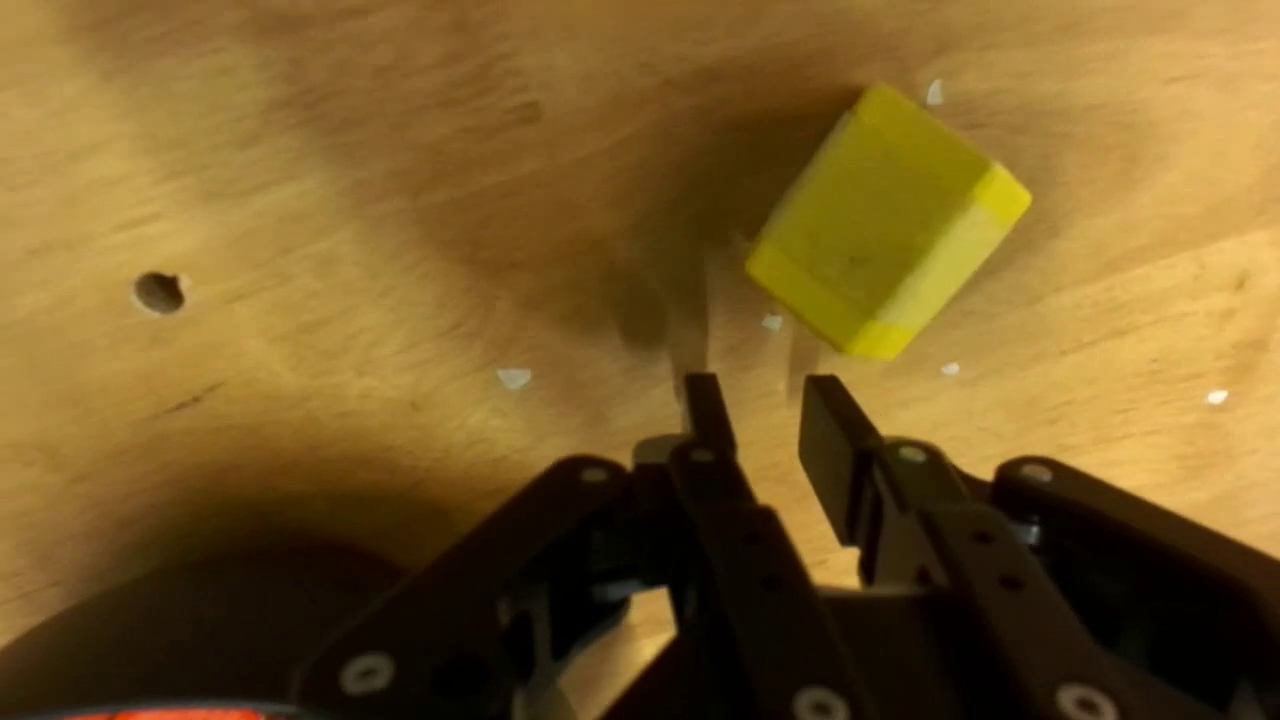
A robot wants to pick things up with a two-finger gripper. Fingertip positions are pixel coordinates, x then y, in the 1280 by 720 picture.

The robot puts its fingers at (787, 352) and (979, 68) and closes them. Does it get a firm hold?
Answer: Yes

